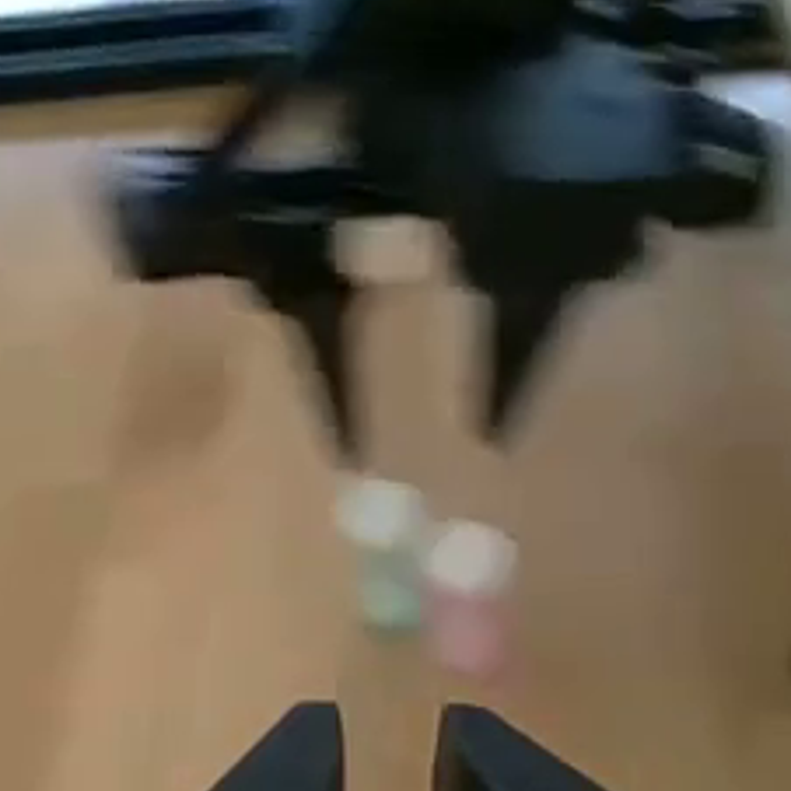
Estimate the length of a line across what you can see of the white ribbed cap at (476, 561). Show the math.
Actual size ≈ 2.8 cm
Opposite edges: (431, 546), (514, 574)
Size in the image = sqrt((514 - 431)^2 + (574 - 546)^2) = 88 px
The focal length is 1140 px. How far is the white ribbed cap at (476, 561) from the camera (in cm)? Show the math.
Depth = focal length * actual size / size in the image = 1140 * 2.8 / 88 = 36.3 cm
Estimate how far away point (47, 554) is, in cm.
47.5
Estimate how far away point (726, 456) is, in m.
0.46
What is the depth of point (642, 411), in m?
0.48
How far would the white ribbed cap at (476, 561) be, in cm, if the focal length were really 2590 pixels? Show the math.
Depth = focal length * actual size / size in the image = 2590 * 2.8 / 88 = 82.4 cm
